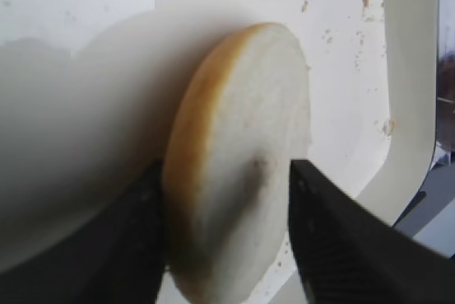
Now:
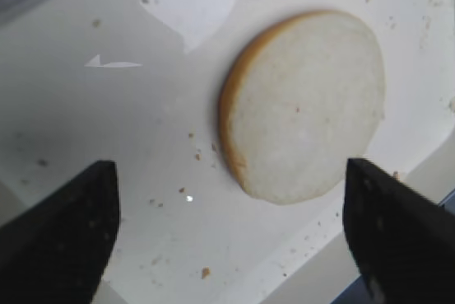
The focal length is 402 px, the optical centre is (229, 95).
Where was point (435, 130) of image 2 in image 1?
[371, 156]
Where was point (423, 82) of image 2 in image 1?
[358, 104]
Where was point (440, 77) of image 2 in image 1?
[374, 99]
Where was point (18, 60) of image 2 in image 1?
out of view
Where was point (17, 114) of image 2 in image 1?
out of view
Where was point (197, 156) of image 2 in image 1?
hidden
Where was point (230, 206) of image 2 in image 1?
hidden
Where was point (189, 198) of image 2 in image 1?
hidden
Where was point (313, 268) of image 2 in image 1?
out of view
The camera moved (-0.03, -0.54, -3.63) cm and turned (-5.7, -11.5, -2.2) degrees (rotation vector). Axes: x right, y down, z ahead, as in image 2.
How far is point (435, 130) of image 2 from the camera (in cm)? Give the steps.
Same point in image 1: (371, 156)
Lens distortion: small
Corrected for the turn = (371, 156) rotated by (5.7, 11.5, 2.2) degrees = (466, 127)
Disparity in x = 466 - 435 = 31 px
Pixels from centre = 466 - 229 = 237 px
Depth = (focal length · move right - pixels from centre · move ahead) / disparity = (402 · (-0.03) - 237 · (-3.63)) / 31 = (-12.06 - (-860.31)) / 31 = 848.25 / 31 = 27.4 cm
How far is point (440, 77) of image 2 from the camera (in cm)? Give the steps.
Same point in image 1: (374, 99)
Lens distortion: small
Corrected for the turn = (374, 99) rotated by (5.7, 11.5, 2.2) degrees = (475, 65)
Disparity in x = 475 - 440 = 35 px
Pixels from centre = 475 - 229 = 246 px
Depth = (focal length · move right - pixels from centre · move ahead) / disparity = (402 · (-0.03) - 246 · (-3.63)) / 35 = (-12.06 - (-892.98)) / 35 = 880.92 / 35 = 25.2 cm
